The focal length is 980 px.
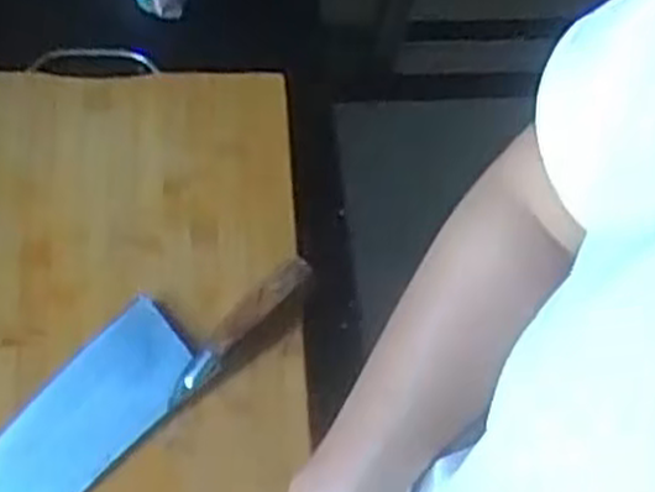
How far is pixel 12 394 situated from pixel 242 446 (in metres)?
0.154

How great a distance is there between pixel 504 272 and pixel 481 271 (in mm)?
10

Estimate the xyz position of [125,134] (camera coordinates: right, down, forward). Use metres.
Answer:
(-0.143, -0.079, 0.690)

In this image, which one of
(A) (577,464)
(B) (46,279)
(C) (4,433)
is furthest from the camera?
(B) (46,279)

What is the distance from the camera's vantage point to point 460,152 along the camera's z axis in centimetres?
98.5

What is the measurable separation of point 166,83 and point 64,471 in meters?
0.294

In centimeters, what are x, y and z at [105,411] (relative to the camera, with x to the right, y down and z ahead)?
(-14.1, 10.5, 61.1)

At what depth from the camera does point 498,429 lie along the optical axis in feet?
1.275

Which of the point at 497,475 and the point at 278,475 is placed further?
the point at 278,475

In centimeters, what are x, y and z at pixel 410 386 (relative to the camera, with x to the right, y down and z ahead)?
(4.0, 6.7, 47.5)

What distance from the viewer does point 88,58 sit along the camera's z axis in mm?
760

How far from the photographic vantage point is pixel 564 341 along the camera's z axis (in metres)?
0.356

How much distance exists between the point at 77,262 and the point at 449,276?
31.9cm

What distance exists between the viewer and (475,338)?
1.515 ft

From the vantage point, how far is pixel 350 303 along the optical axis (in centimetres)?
68.7

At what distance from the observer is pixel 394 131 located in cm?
95.1

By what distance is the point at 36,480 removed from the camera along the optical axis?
590 millimetres

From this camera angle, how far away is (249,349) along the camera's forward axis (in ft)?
2.081

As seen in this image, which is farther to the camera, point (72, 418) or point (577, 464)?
point (72, 418)

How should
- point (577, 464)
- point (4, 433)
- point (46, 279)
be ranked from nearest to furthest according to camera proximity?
point (577, 464) → point (4, 433) → point (46, 279)

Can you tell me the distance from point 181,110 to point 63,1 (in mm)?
219

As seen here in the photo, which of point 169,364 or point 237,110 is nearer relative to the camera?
point 169,364
